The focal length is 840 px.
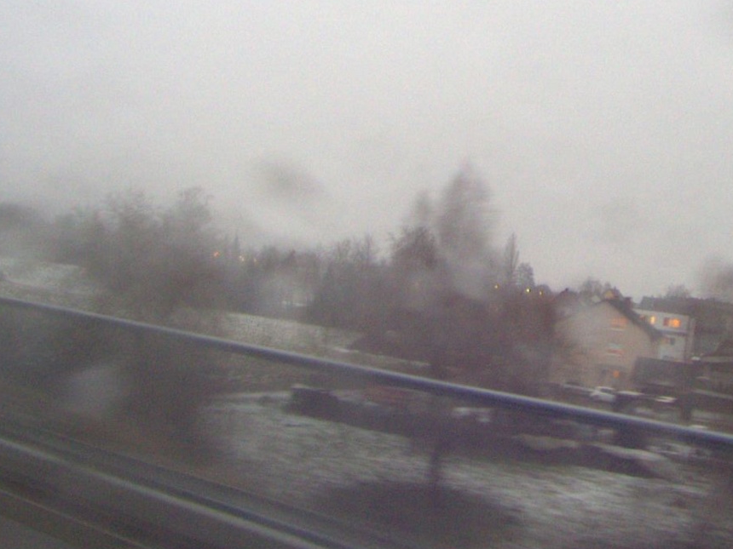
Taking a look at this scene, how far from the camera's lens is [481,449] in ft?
11.6

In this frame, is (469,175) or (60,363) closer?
(60,363)

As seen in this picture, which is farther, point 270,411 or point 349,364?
point 270,411

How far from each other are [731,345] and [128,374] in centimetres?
3070

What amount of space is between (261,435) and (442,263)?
33643 millimetres

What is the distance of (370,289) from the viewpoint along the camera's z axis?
1587 inches

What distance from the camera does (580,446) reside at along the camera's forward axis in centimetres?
330

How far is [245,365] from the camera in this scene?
4711mm

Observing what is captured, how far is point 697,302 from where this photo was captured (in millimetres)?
33716

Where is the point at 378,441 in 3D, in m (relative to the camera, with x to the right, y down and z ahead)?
(0.06, 0.79, 4.10)

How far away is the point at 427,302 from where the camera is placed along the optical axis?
123ft

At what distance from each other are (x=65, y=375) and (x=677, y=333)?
33.2 metres

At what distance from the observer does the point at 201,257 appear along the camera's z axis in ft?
154

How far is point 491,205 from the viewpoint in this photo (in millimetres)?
40871

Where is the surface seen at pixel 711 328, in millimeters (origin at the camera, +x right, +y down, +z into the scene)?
(14489, 2174, 33730)

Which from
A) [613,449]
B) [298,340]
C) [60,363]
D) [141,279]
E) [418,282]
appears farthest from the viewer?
[418,282]

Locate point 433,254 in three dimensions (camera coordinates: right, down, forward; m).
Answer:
(3.14, -0.90, 38.75)

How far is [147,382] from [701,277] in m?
33.1

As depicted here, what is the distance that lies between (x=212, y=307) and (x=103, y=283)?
2157 centimetres

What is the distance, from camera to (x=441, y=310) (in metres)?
40.7

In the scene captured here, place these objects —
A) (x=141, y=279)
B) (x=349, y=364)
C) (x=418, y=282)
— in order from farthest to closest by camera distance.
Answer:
(x=418, y=282) → (x=141, y=279) → (x=349, y=364)

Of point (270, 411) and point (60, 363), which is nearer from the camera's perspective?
point (270, 411)

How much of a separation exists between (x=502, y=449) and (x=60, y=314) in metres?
3.33
